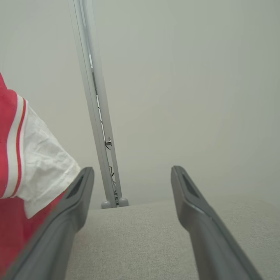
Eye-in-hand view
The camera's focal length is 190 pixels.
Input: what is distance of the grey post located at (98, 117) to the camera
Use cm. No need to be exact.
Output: around 70 cm
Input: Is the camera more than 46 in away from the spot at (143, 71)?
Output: no
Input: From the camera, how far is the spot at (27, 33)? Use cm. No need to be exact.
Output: around 62 cm
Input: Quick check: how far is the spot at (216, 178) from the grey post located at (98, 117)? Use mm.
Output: around 519 mm
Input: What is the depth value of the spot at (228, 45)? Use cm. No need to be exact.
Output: around 66 cm
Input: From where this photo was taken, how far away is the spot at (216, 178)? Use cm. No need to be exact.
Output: around 77 cm
